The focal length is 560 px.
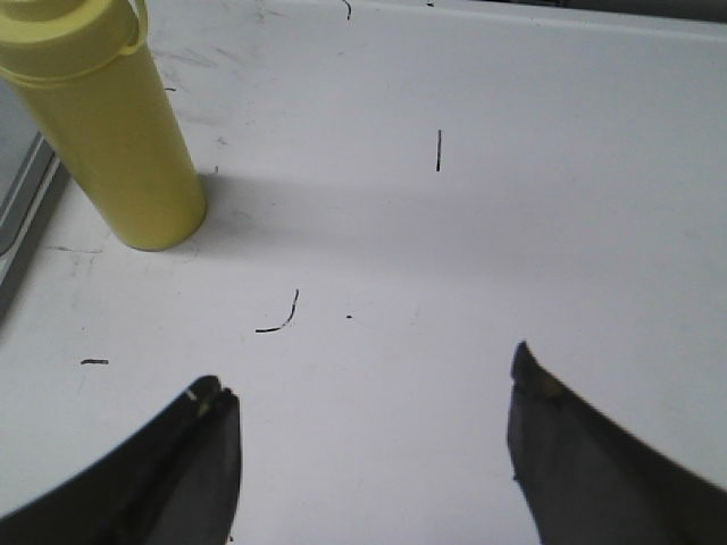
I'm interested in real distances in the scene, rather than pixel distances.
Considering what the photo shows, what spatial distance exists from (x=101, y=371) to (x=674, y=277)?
35.2cm

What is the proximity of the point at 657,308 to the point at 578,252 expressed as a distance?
0.06 meters

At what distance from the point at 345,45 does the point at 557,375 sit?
29.6cm

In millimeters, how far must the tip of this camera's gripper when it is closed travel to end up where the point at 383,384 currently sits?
209

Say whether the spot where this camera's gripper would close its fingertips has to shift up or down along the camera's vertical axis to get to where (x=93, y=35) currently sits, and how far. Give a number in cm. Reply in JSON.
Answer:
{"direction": "up", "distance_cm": 12.1}

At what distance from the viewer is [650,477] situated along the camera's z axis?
0.07 metres

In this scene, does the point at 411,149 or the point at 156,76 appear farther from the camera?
the point at 411,149

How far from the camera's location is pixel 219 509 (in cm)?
10.3

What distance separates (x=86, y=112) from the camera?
250 millimetres

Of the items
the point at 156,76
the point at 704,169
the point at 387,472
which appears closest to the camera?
the point at 156,76

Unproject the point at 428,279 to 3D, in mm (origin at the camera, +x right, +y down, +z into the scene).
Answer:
(44, 13, 354)

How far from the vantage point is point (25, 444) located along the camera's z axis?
0.985 ft

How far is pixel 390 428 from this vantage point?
30.9cm

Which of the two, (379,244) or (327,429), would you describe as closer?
(327,429)

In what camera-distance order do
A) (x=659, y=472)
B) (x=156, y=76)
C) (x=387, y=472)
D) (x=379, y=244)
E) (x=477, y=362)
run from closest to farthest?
(x=659, y=472) → (x=156, y=76) → (x=387, y=472) → (x=477, y=362) → (x=379, y=244)

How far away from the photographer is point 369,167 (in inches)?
15.51

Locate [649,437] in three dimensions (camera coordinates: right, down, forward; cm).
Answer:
(15.9, 9.8, 31.1)

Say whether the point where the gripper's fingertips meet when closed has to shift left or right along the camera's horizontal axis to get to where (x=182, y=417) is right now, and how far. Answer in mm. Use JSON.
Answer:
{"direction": "left", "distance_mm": 32}

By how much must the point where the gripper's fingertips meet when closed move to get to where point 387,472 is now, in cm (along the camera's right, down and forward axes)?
(1.2, 8.2, 18.2)

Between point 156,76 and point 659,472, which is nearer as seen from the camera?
point 659,472

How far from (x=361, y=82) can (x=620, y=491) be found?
0.40 m

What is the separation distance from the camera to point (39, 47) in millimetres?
218

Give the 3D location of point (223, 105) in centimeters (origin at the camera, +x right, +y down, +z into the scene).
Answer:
(-10.2, -11.5, 41.7)

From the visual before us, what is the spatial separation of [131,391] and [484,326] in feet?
0.68

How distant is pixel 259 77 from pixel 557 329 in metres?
0.28

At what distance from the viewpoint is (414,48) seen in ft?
1.48

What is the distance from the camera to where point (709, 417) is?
12.47 inches
